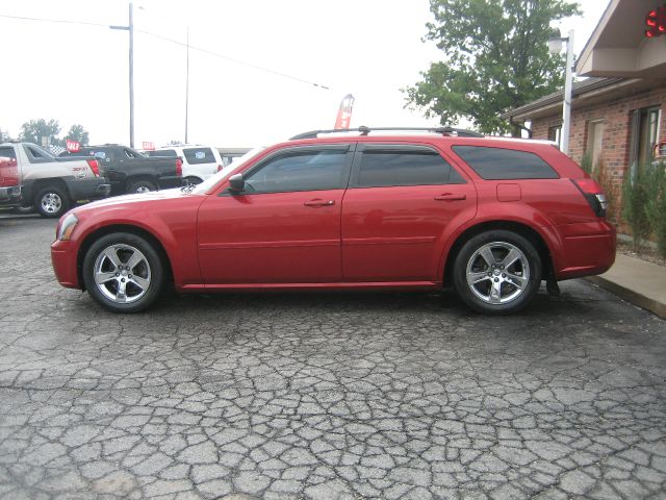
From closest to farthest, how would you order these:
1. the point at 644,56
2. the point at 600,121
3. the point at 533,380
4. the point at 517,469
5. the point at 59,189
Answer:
1. the point at 517,469
2. the point at 533,380
3. the point at 644,56
4. the point at 600,121
5. the point at 59,189

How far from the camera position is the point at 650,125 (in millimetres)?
11500

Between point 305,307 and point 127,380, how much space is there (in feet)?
7.24

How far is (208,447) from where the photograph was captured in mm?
3164

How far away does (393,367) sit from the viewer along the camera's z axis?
434cm

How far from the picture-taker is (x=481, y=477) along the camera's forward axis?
2.87 m

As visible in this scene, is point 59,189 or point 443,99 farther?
point 443,99

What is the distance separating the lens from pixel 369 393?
3855 millimetres

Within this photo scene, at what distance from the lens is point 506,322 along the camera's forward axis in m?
5.51

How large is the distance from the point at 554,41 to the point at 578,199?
10.7 meters

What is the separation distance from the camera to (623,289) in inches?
258

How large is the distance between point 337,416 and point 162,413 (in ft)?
3.24

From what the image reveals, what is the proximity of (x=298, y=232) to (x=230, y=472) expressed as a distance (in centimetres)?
297

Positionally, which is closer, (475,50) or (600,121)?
(600,121)

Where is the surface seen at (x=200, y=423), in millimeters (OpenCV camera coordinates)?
(-719, 938, 3439)

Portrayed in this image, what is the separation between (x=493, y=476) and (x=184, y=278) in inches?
142

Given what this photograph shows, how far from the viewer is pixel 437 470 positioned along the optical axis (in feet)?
9.61

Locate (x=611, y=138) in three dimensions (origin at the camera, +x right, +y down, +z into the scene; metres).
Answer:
(5.51, -2.21, 12.57)

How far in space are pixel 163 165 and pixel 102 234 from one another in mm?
12809

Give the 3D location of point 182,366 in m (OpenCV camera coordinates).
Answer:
(-1.04, 0.80, 4.38)

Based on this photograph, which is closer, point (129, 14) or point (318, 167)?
point (318, 167)

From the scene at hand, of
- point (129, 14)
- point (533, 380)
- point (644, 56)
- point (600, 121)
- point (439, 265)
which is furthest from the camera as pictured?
point (129, 14)

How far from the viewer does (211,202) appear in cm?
573
